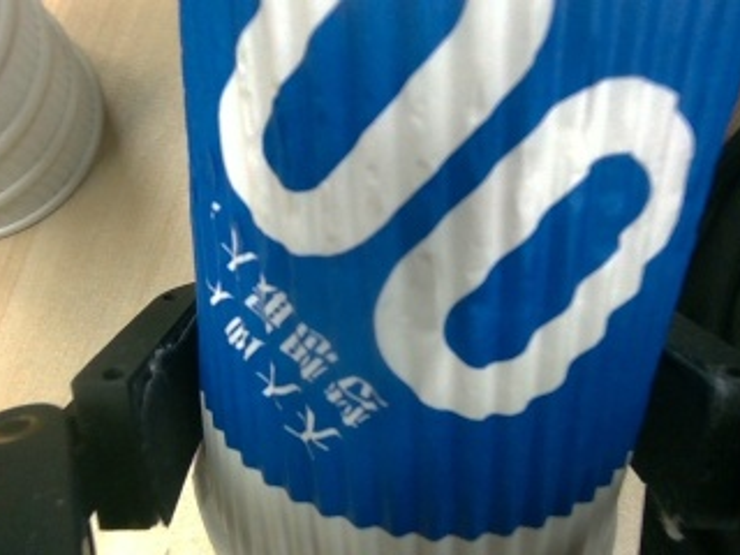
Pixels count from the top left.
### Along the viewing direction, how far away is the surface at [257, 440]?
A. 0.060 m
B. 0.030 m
A

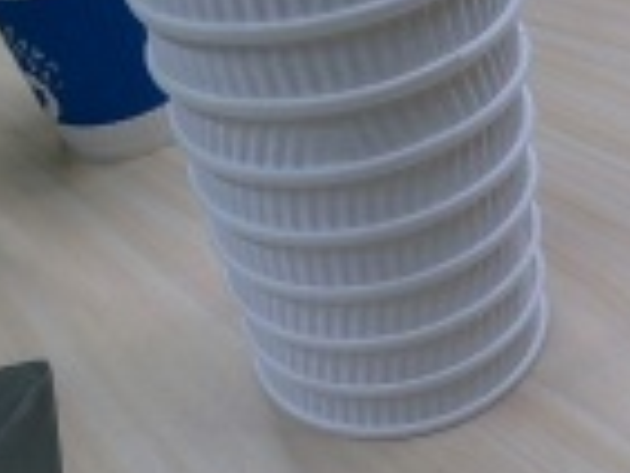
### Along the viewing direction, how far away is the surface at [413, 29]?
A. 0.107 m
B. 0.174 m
B

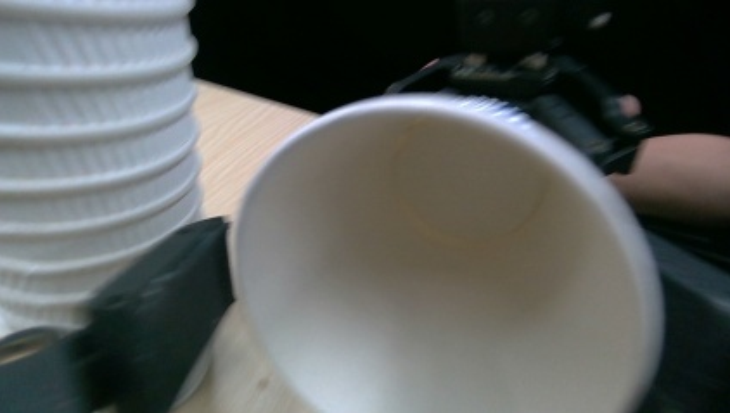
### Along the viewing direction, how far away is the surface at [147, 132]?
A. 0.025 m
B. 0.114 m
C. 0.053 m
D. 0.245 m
B

